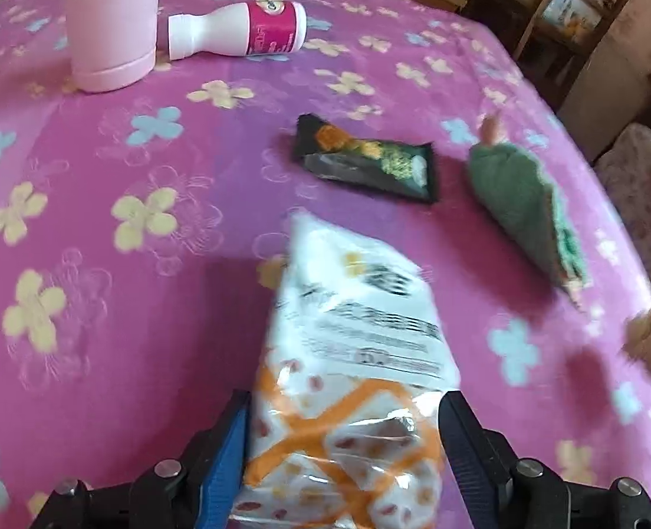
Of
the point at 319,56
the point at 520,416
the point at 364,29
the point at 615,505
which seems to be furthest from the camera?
the point at 364,29

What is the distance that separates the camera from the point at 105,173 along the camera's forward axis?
171 millimetres

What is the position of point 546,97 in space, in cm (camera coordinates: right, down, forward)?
(88.5, -71.8, 117.3)

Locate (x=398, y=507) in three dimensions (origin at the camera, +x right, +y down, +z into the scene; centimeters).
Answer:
(2.4, 8.1, 10.0)

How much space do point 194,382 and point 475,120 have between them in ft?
1.07

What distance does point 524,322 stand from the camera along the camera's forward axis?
0.636 ft

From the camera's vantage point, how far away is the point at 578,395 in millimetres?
178

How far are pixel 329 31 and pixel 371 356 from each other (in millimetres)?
356

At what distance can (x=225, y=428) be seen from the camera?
89mm

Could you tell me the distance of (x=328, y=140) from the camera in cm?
20.1

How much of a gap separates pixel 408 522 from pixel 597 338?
0.685 feet

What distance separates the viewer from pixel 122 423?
0.375 feet

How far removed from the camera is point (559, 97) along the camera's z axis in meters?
1.17

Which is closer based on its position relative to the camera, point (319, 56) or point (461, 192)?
point (461, 192)

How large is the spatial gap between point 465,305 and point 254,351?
0.12 meters

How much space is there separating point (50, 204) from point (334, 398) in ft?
0.58

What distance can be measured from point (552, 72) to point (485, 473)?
170.5 centimetres

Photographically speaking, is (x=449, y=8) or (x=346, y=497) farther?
(x=449, y=8)

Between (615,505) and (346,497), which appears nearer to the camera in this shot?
(615,505)

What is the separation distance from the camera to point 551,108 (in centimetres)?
120.6

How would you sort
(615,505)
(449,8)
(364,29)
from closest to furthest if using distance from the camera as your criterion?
(615,505) < (364,29) < (449,8)

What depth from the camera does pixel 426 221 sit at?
21.2 cm

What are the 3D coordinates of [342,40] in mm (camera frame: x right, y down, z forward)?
(15, -238, 330)
